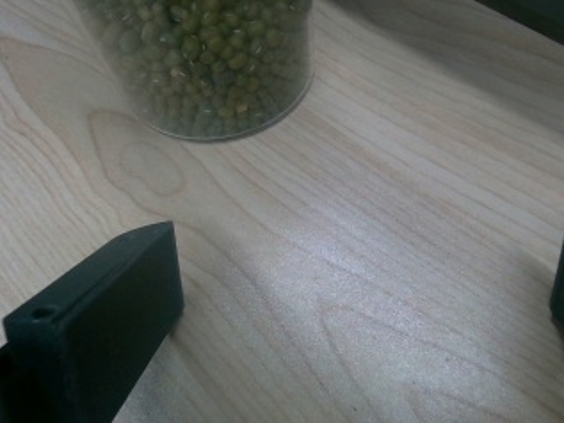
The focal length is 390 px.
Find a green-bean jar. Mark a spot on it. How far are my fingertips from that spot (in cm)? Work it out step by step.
Where the fingertips would meet: at (362, 232), depth ~ 11.2 cm
Green-bean jar: at (209, 54), depth ~ 8.9 cm
Forward = object depth - fingertip depth = 8.9 - 11.2 = -2.3 cm
Right of the fingertips ~ -3.7 cm
Down from the fingertips ~ -4.3 cm
Straight-line distance = sqrt(forward**2 + right**2 + down**2) = sqrt((-2.3)**2 + (-3.7)**2 + (-4.3)**2) = 6.1 cm
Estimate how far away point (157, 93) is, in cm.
9.8
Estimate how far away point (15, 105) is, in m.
0.12
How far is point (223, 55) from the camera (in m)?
0.09
